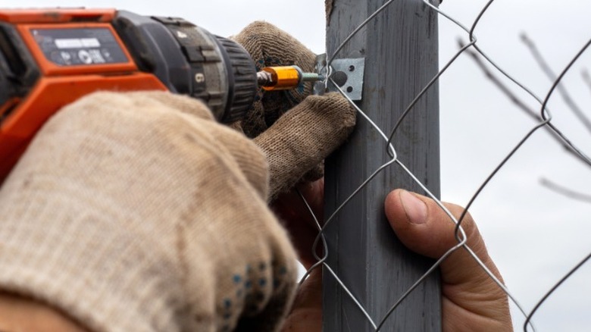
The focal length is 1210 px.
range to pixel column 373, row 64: 30 in.
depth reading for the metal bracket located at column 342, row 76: 31 in.
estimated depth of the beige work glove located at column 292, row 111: 31 in.
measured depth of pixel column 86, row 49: 23 in.
